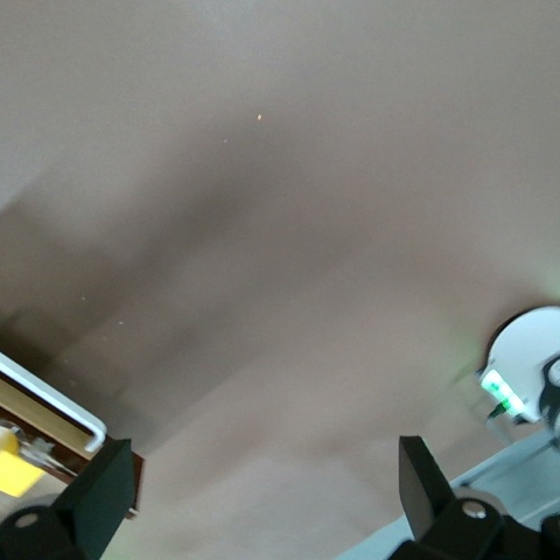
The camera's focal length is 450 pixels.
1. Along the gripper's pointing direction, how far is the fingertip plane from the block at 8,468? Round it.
around 27 centimetres
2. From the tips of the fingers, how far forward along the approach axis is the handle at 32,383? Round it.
around 27 centimetres
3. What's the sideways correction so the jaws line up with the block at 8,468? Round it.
left: 28 centimetres
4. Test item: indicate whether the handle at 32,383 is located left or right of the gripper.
left
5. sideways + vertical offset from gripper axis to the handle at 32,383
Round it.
left: 24 centimetres, down: 7 centimetres
